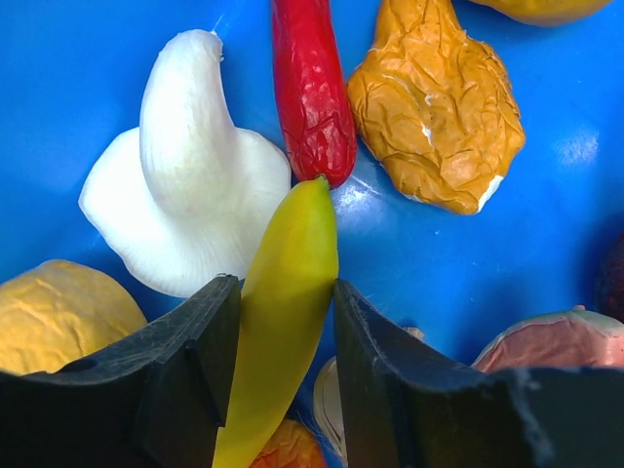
distance camera the point at 187,415
Answer:
8.4 cm.
In the actual world, the point at 226,304 is how far from the point at 361,334?
Answer:
4.7 cm.
Guess how far the point at 554,268 is from the lens.
Answer:
18.0 cm.
Find the depth of the point at 76,245.
Answer:
17.1 cm.
Depth of the point at 514,344 from the viewer?
Answer:
14.7 cm.
The point at 361,334 is how far from the camera?
Answer:
9.2 cm.
